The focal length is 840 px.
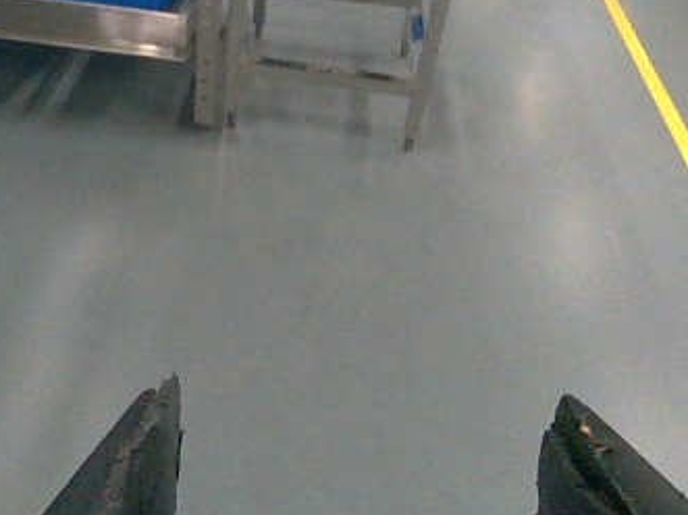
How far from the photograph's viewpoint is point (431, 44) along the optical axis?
2032 millimetres

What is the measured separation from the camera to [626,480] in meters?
0.080

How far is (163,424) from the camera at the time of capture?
0.085 m

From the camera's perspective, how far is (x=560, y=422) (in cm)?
9.2
